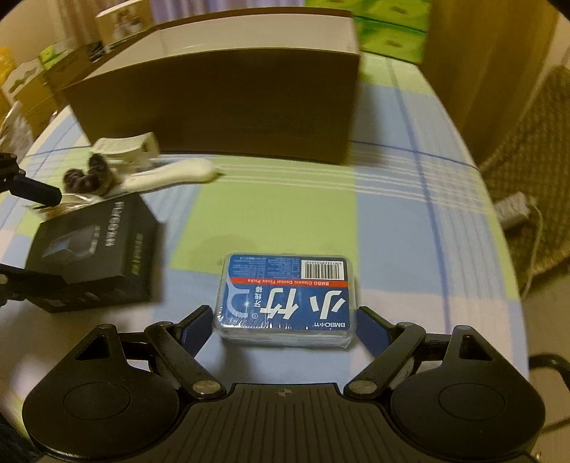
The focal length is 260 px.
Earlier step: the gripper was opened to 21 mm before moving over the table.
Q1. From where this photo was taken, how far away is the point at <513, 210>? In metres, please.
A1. Somewhere near 0.462 metres.

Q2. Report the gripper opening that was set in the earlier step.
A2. The gripper was opened to 21 mm.

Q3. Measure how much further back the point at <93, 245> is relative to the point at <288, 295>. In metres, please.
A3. Depth difference is 0.026 metres.

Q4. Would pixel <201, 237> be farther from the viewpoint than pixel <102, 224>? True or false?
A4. True.

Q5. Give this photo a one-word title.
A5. Tabletop

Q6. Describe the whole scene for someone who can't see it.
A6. A black gripper reaches in from the bottom of the view towards a blue, red and white package with a barcode, lying on a table with a checked covering. To the left are a black box and some small items, and a large brown open box sits at the back. Green boxes are visible behind it, and a brown woven surface is on the right.

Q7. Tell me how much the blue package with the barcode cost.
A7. I can't tell what the package cost from this photo.

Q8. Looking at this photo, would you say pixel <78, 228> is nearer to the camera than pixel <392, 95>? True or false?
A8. True.

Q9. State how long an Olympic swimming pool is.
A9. An Olympic swimming pool is 50 metres long.

